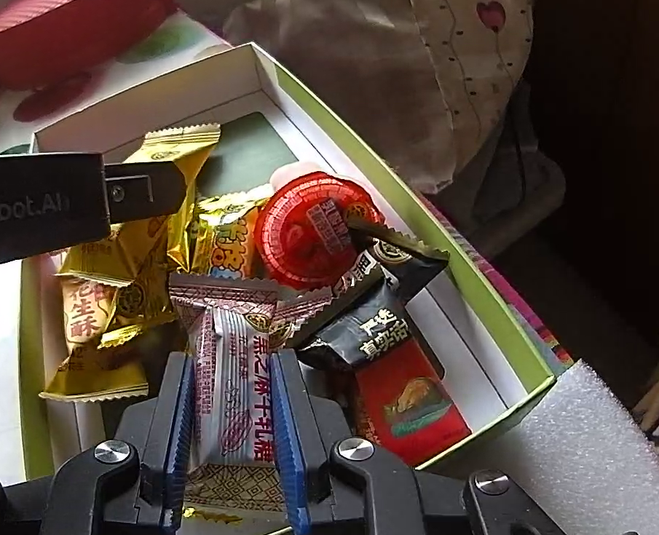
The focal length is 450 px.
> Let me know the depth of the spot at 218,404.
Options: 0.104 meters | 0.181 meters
0.104 meters
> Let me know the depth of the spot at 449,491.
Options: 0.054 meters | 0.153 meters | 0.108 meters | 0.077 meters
0.077 meters
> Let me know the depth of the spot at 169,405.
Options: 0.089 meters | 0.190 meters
0.089 meters
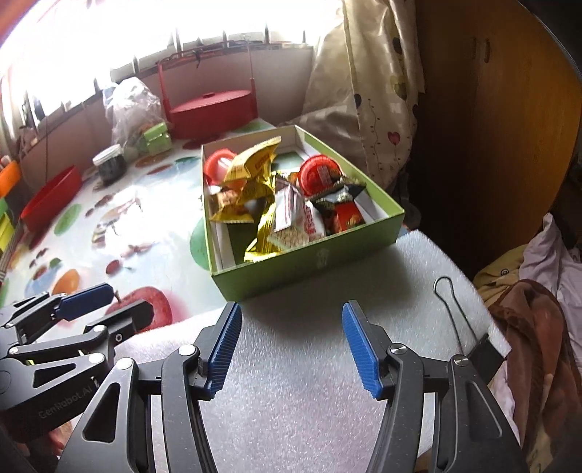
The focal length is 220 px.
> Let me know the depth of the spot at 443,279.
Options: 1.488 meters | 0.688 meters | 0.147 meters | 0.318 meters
0.147 meters
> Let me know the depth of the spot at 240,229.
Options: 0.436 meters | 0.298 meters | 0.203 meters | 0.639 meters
0.203 meters
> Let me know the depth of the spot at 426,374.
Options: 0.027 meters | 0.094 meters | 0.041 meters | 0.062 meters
0.062 meters
